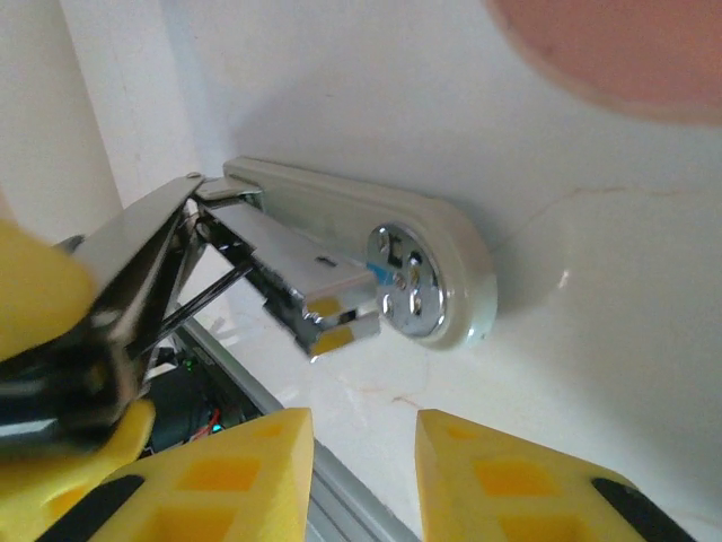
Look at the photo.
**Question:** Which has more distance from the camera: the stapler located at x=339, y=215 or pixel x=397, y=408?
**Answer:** Pixel x=397, y=408 lies farther out.

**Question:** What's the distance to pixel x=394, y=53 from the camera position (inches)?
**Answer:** Around 4.3 inches.

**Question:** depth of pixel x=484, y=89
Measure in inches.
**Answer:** It's 3.6 inches away.

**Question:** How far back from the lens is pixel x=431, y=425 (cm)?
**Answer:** Its depth is about 8.2 centimeters.

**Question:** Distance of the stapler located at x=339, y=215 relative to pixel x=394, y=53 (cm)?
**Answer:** Around 4.4 centimeters.

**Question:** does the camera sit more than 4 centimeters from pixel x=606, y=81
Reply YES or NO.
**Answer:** YES

